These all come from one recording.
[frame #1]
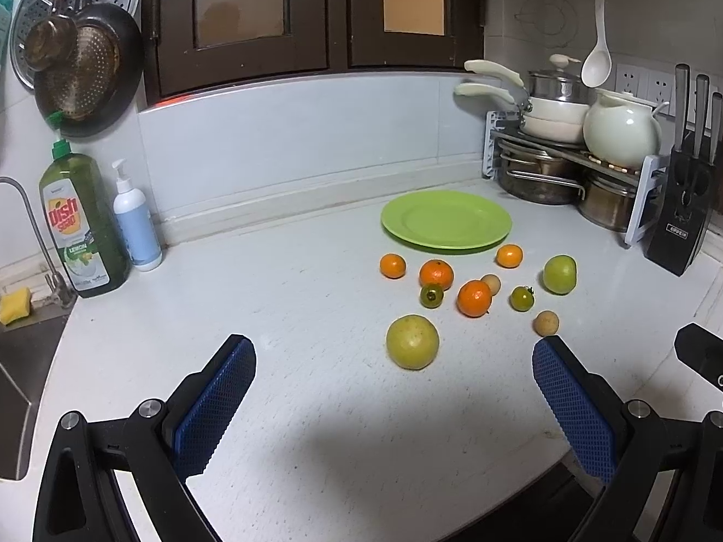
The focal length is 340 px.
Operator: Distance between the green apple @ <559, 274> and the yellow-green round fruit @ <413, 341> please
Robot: roughly 21.6 centimeters
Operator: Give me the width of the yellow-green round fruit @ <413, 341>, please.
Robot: roughly 5.0 centimeters
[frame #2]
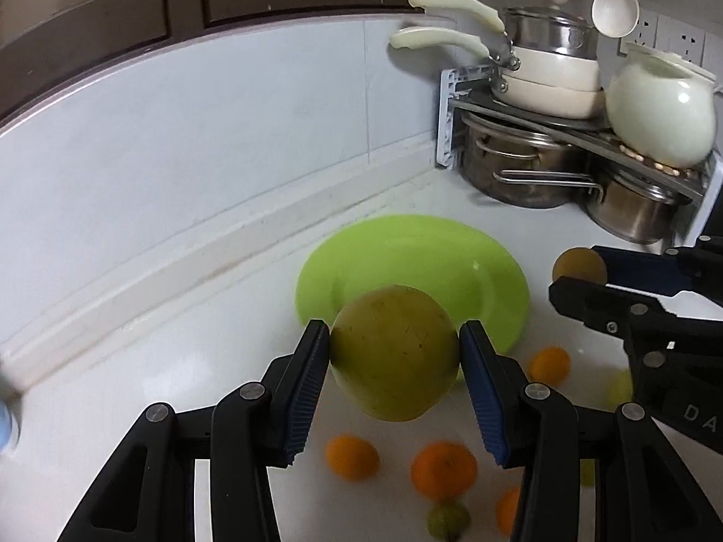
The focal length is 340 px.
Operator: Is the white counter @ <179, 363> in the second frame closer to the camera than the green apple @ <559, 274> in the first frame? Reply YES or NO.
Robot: YES
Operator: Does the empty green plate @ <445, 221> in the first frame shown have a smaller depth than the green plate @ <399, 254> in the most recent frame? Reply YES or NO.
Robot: NO
